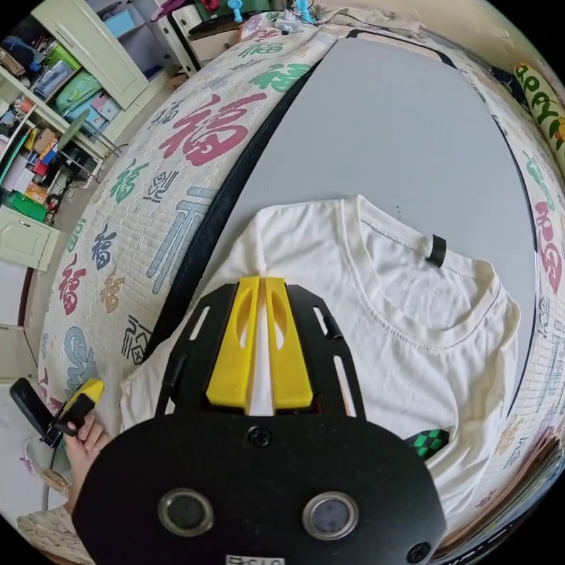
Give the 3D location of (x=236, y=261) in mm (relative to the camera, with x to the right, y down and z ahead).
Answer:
(-50, -23, 215)

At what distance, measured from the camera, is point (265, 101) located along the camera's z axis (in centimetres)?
32.4

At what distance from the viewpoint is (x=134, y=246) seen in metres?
0.29

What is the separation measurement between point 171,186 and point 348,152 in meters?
0.31

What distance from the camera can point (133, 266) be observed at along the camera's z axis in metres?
0.28

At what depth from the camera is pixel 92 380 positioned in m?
0.25

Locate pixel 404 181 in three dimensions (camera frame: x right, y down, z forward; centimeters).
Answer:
(17.4, -13.8, 23.3)

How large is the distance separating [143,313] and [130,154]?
0.46m

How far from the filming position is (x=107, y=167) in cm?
114.7

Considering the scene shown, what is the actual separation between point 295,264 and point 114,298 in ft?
1.05

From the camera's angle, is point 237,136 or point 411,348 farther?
point 237,136

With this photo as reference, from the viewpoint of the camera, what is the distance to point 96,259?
0.31 m

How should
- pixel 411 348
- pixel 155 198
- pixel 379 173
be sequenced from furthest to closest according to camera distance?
pixel 155 198 > pixel 379 173 > pixel 411 348

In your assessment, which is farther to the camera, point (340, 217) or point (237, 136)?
point (237, 136)

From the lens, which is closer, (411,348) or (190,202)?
(411,348)

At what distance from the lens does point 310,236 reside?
0.23m

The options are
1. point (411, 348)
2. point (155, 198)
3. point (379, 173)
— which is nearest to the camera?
point (411, 348)

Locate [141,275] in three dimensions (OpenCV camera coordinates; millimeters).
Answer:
(-229, -12, 273)

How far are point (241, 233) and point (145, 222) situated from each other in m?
0.20

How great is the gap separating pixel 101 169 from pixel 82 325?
1.90 meters

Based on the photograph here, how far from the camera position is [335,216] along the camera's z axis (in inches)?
9.14

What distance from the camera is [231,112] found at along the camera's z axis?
1.092ft
